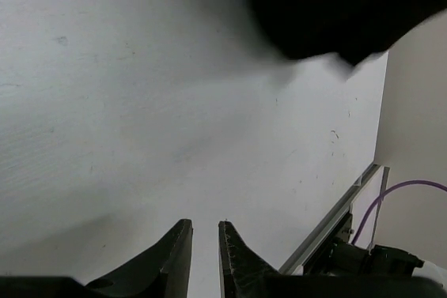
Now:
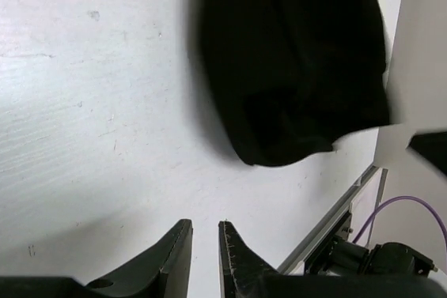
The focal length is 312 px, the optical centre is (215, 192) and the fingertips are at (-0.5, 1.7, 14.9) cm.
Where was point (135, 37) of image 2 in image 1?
[106, 59]
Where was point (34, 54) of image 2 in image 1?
[0, 85]
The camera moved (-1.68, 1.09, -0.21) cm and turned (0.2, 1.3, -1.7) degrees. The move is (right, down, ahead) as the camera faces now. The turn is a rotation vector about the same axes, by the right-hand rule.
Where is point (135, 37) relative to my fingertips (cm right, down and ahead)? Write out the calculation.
Same point in image 1: (106, 59)
Lens distortion: small
Without the rotation = (106, 59) rotated by (-0.2, -1.3, 1.7) degrees = (102, 56)
Parallax in x = 102 − 135 = -33 px
Pixels from centre = 102 − 215 = -113 px
Depth = (focal length × move right − pixels from centre × move ahead) ÷ parallax = (312 × (-1.68) − (-113) × (-0.21)) ÷ (-33) = (-524.16 − 23.73) ÷ (-33) = -547.89 ÷ (-33) = 16.6 cm
Right of the camera ≈ -4.3 cm
Down from the camera ≈ -8.4 cm
From the fingertips = (right, down, depth) − fingertips = (-4.3, -8.4, 16.6) − (-0.5, 1.7, 14.9) = (-3.8, -10.1, 1.7) cm
Between the fingers? no
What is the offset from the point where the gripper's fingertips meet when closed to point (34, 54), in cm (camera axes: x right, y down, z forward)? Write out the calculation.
Same point in image 1: (0, 85)
Lens distortion: small
Without the rotation = (0, 85) rotated by (-0.2, -1.3, 1.7) degrees = (-7, 78)
Parallax in x = -7 − 34 = -41 px
Pixels from centre = -7 − 215 = -222 px
Depth = (focal length × move right − pixels from centre × move ahead) ÷ parallax = (312 × (-1.68) − (-222) × (-0.21)) ÷ (-41) = (-524.16 − 46.62) ÷ (-41) = -570.78 ÷ (-41) = 13.9 cm
Right of the camera = (x − centre x) × depth ÷ focal length = (34 − 215) × 13.9 ÷ 312 = -8.1 cm
Down from the camera = (y − centre y) × depth ÷ focal length = (54 − 192) × 13.9 ÷ 312 = -6.1 cm
From the fingertips = (right, down, depth) − fingertips = (-8.1, -6.1, 13.9) − (-0.5, 1.7, 14.9) = (-7.6, -7.8, -1.0) cm
Between the fingers? no
